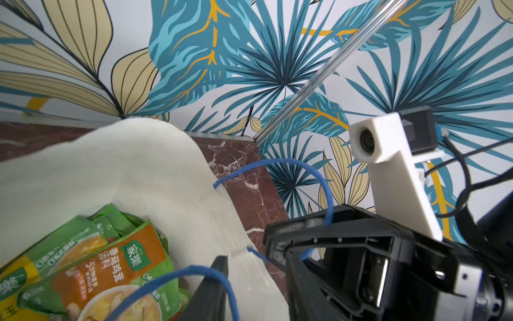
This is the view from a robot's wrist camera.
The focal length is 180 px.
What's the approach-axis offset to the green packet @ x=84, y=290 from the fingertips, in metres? 0.066 m.
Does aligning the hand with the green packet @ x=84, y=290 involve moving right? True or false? False.
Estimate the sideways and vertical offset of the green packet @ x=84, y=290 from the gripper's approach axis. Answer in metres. 0.211 m to the left, then 0.144 m down.
